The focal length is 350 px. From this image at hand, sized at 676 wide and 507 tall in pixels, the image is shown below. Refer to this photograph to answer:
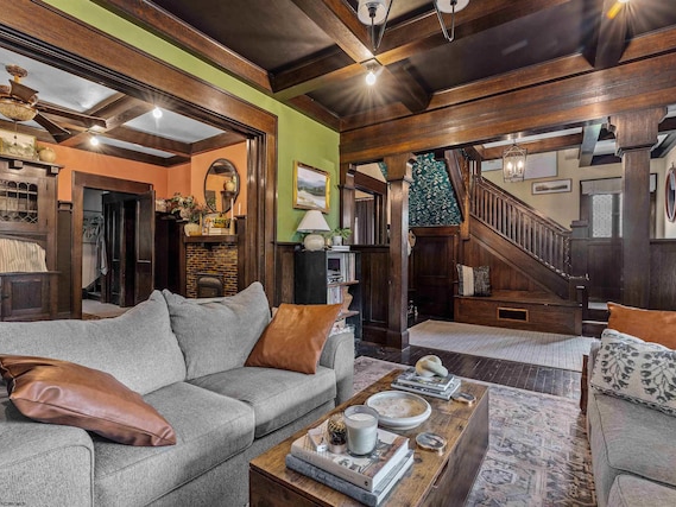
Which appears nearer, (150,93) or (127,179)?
(150,93)

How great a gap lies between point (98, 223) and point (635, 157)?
370 inches

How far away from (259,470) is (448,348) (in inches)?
137

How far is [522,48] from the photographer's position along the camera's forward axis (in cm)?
292

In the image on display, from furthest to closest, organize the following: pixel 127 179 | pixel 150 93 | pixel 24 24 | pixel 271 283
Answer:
pixel 127 179 > pixel 271 283 > pixel 150 93 > pixel 24 24

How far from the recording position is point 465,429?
56.4 inches

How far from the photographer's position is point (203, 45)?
9.64 ft

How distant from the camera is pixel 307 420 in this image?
2.00m

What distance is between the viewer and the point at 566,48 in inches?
114

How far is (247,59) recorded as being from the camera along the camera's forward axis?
10.8ft

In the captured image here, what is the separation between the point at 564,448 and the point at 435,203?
15.8ft

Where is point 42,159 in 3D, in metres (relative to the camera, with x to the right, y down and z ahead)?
(-3.98, -1.27, 4.89)

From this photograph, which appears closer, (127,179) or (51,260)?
(51,260)

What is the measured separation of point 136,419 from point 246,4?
2.69 meters

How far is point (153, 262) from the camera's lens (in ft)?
19.2

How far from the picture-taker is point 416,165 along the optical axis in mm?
6266

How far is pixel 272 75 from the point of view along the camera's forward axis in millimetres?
3548

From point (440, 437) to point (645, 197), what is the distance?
2978 millimetres

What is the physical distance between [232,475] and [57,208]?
17.5 feet

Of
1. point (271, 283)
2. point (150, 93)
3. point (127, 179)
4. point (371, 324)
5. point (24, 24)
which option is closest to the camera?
point (24, 24)

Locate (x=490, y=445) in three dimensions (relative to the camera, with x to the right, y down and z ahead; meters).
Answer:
(0.91, 1.15, 2.03)

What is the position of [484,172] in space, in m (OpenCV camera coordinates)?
(3.51, -1.93, 8.14)

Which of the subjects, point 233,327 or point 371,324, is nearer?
point 233,327
